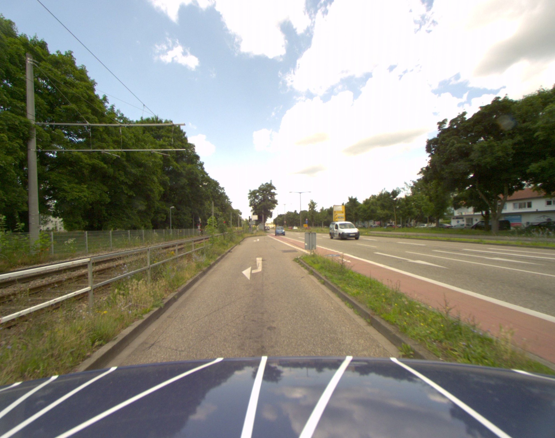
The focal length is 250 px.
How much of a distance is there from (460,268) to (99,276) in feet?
39.8

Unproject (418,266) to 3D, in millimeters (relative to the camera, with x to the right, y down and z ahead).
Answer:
(4943, 1701, 9044)

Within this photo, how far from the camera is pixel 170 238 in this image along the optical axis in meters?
29.0

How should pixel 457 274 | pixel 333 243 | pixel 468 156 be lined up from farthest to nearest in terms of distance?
pixel 468 156 > pixel 333 243 > pixel 457 274

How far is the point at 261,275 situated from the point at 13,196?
1501 cm

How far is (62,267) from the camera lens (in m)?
10.3

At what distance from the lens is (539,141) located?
22691 millimetres

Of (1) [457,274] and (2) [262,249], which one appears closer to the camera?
(1) [457,274]

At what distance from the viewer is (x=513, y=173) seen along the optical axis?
24.5m

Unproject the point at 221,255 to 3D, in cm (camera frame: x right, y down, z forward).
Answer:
(-288, 184, 1241)

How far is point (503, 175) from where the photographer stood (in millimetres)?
25195

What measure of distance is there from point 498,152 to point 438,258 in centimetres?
1834

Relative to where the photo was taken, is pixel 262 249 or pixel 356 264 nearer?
pixel 356 264

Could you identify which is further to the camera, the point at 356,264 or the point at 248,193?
the point at 248,193

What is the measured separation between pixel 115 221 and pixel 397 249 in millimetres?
25990

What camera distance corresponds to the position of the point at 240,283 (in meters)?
7.38

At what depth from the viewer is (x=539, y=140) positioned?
20.6 meters

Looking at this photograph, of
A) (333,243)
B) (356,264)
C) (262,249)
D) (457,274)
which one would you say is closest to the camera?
(457,274)

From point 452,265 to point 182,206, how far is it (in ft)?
134

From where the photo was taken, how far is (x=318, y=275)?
748 centimetres

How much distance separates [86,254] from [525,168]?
35930mm

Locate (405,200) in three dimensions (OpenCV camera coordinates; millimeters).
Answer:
(22664, -3138, 46376)

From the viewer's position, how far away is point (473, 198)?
30528 mm
